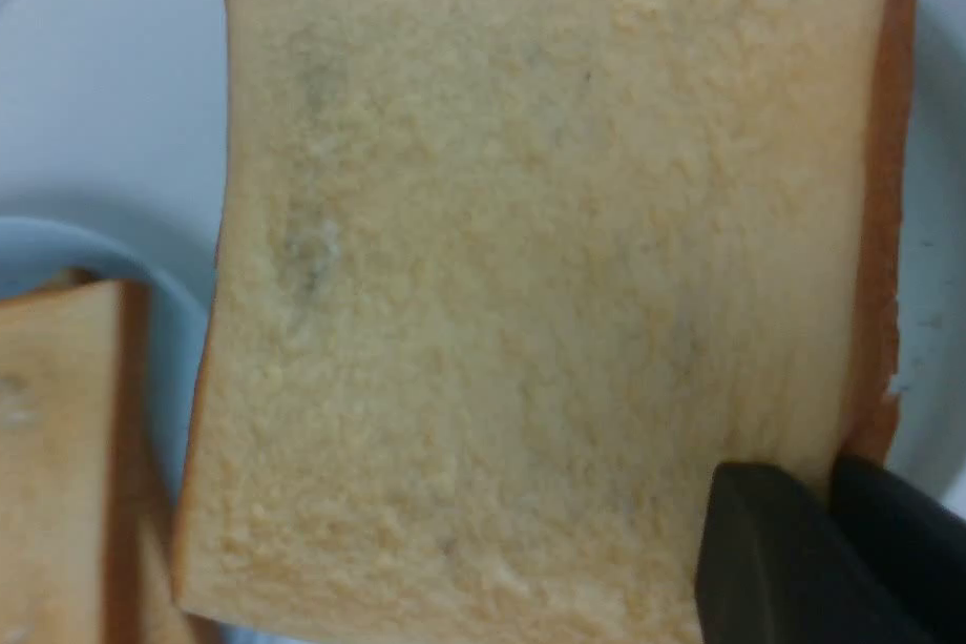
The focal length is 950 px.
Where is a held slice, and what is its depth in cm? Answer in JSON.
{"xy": [547, 276], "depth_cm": 13.2}
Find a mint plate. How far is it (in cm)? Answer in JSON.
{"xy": [957, 276], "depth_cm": 23.0}
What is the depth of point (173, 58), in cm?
30.2
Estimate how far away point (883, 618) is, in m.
0.080
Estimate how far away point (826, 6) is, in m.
0.116
